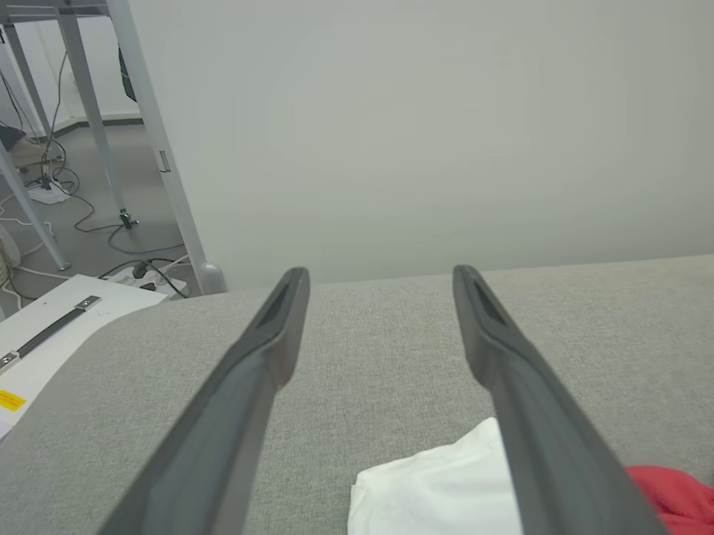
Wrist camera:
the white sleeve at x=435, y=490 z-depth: 8.5 inches.
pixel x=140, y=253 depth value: 41.5 inches.
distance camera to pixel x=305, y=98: 18.4 inches.
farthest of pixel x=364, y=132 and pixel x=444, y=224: Pixel x=444, y=224.
